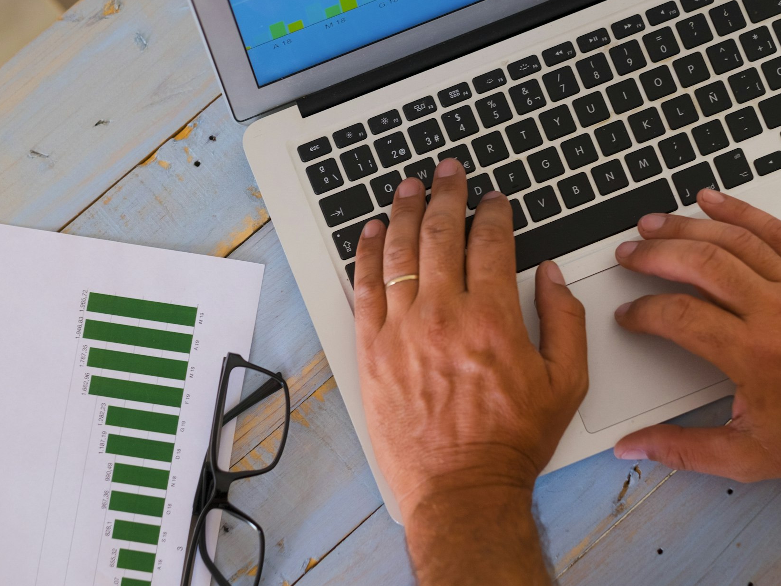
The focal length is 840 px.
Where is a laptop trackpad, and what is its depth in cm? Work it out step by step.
Pixel: (631, 354)
Edges: (609, 269), (647, 410)
Apparent span = √((647 − 609)² + (410 − 269)²) = 146 px
Physical span ≈ 7.7 cm
Depth = focal length × physical span / apparent span = 840 × 7.7 / 146 = 44.3 cm
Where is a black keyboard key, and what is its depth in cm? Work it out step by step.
Pixel: (591, 225)
Edges: (515, 255), (670, 192)
Apparent span = √((670 − 515)² + (255 − 192)²) = 167 px
Physical span ≈ 8.8 cm
Depth = focal length × physical span / apparent span = 840 × 8.8 / 167 = 44.3 cm
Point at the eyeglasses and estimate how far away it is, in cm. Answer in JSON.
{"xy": [220, 504], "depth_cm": 46.0}
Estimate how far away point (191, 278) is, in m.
0.479
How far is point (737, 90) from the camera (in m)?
0.444
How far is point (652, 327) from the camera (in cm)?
42.5
